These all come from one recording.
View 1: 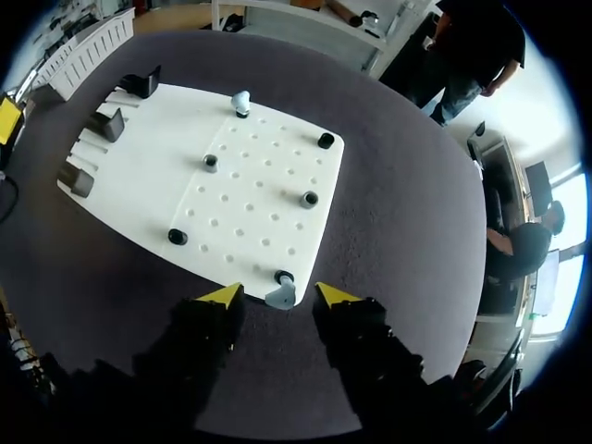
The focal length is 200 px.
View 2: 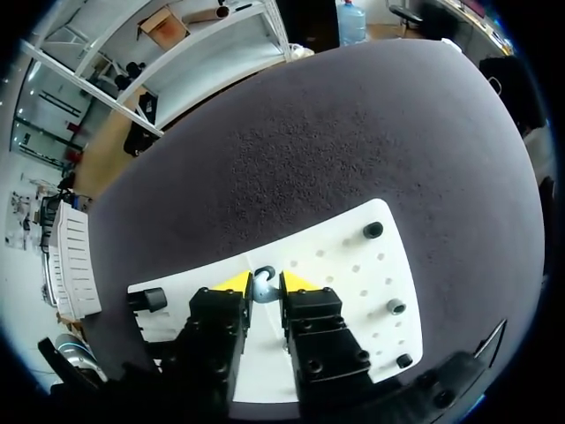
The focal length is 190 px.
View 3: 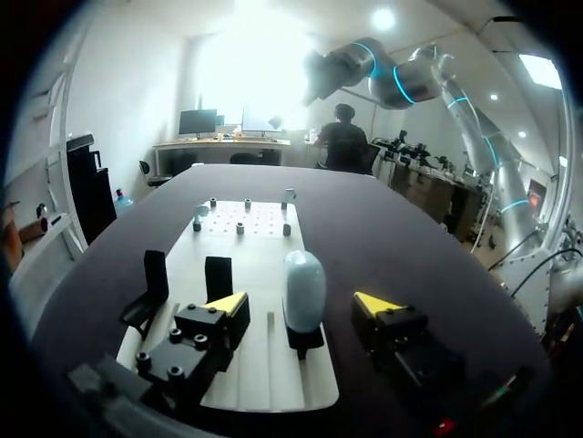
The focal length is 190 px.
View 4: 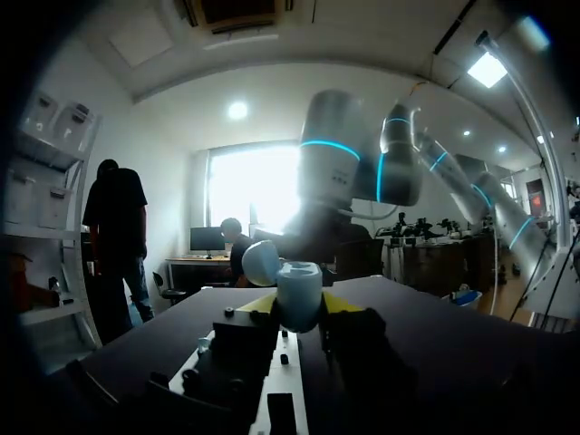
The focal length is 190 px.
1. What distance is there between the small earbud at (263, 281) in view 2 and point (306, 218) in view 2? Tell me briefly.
Looks like 6.0 cm.
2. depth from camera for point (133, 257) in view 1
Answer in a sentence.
The camera is 12.3 cm from point (133, 257) in view 1.
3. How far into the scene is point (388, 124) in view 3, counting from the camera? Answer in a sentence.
It's 253.7 cm away.
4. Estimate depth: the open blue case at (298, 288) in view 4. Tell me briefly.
Roughly 9.9 cm from the viewpoint.
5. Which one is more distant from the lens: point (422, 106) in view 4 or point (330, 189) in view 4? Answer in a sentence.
Point (422, 106) in view 4, it's more distant.
